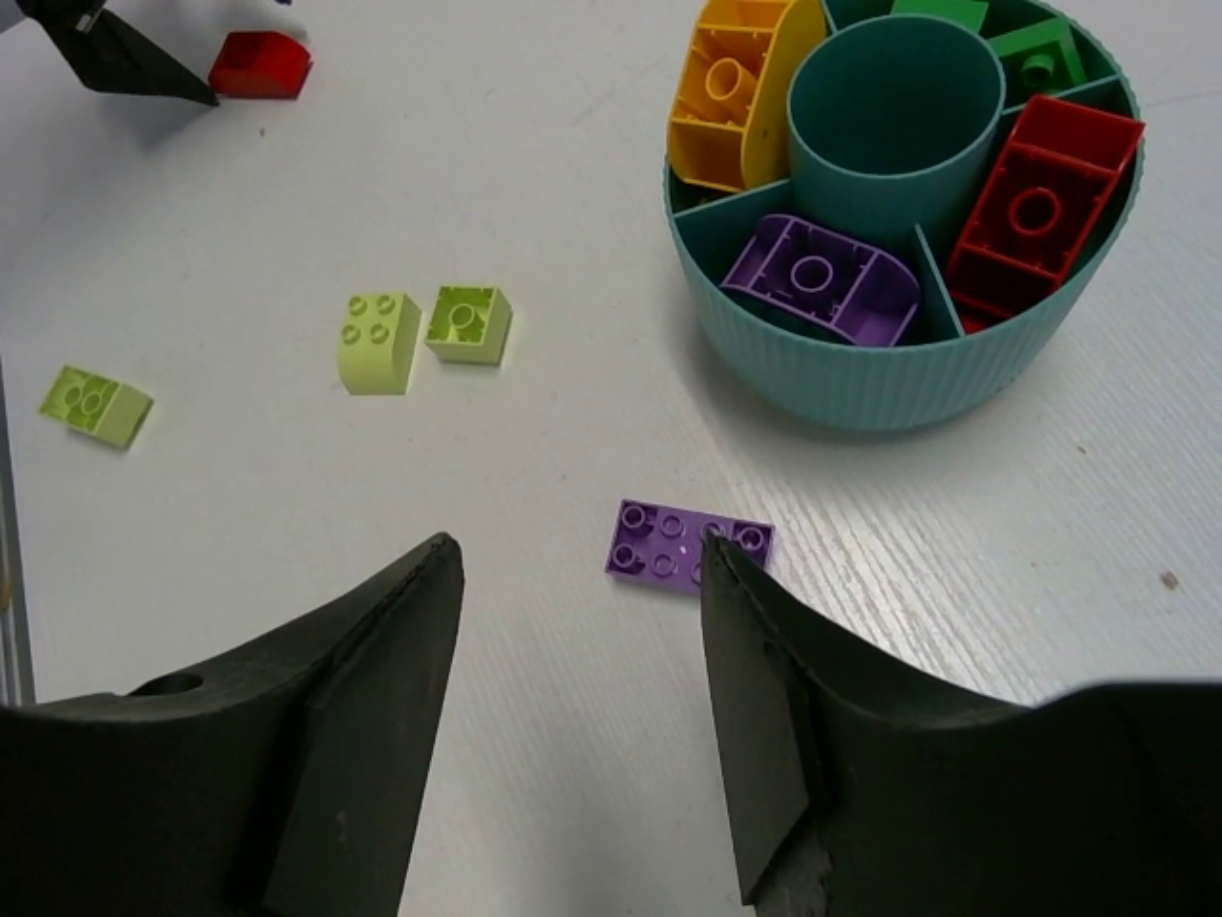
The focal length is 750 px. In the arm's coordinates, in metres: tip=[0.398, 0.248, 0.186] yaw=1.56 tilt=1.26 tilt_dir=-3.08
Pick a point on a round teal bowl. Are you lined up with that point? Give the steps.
Round teal bowl: at (913, 383)
Spot straight below the gripper: (687, 657)
Error right in the picture ≈ 0.085 m
Error up in the picture ≈ 0.075 m
Picture right, in the arm's axes = (cos(yaw), sin(yaw)) = (cos(1.56), sin(1.56)) = (0.011, 1.000)
Picture up, in the arm's axes = (-sin(yaw), cos(yaw)) = (-1.000, 0.011)
Move = error right × picture right + error up × picture up = 0.085 × (0.011, 1.000) + 0.075 × (-1.000, 0.011) = (-0.074, 0.086) m
Target = tip + move = (0.398, 0.248) + (-0.074, 0.086) = (0.324, 0.334) m
Distance to move = √((-0.074)² + 0.086²) = 0.113 m
Lined up (within 0.02 m)? 0.113 ≥ 0.02, so no
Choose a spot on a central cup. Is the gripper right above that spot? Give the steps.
Central cup: at (898, 100)
Spot straight below the gripper: (687, 657)
Error right in the picture ≈ 0.090 m
Error up in the picture ≈ 0.168 m
Picture right, in the arm's axes = (cos(yaw), sin(yaw)) = (cos(1.56), sin(1.56)) = (0.011, 1.000)
Picture up, in the arm's axes = (-sin(yaw), cos(yaw)) = (-1.000, 0.011)
Move = error right × picture right + error up × picture up = 0.090 × (0.011, 1.000) + 0.168 × (-1.000, 0.011) = (-0.167, 0.092) m
Target = tip + move = (0.398, 0.248) + (-0.167, 0.092) = (0.231, 0.340) m
Distance to move = √((-0.167)² + 0.092²) = 0.191 m
Lined up (within 0.02 m)? 0.191 ≥ 0.02, so no
